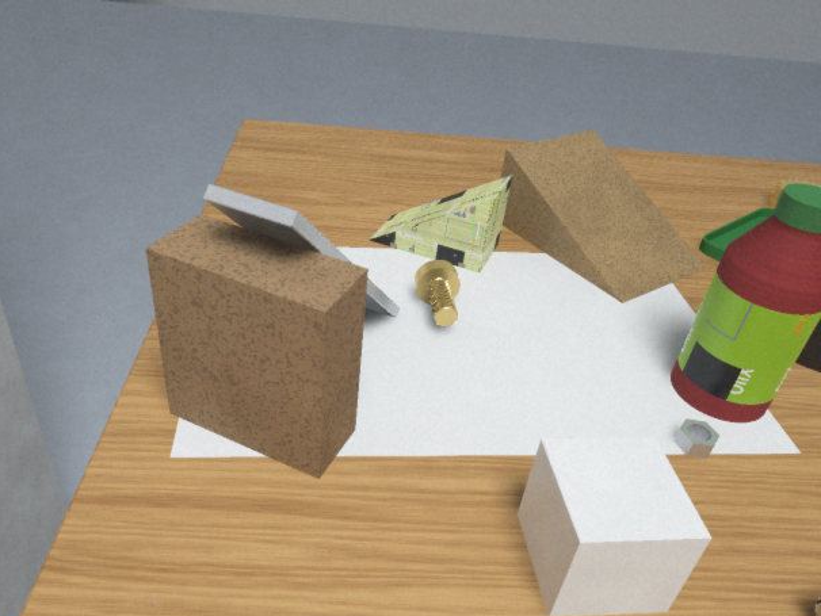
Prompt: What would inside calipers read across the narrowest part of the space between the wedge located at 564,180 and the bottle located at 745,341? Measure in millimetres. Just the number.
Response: 68

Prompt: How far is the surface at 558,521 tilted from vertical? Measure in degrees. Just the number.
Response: 0

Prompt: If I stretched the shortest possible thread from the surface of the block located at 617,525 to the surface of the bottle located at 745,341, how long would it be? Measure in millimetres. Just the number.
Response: 104

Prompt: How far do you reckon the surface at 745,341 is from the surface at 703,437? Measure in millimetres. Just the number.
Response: 58

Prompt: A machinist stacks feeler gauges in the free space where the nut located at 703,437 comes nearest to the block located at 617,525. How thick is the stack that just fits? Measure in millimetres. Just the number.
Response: 63

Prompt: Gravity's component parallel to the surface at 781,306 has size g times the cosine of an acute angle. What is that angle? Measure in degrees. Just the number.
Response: 0

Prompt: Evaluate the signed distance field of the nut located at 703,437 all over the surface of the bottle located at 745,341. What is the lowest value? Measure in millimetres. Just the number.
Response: 20

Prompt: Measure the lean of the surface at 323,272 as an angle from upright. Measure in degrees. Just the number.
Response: 90

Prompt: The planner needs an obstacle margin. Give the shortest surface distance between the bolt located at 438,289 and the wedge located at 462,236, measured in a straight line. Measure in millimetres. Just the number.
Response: 40

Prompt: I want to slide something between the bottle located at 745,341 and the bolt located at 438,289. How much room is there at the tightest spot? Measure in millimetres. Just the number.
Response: 138

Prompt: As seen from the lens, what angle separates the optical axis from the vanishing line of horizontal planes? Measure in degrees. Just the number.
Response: 35

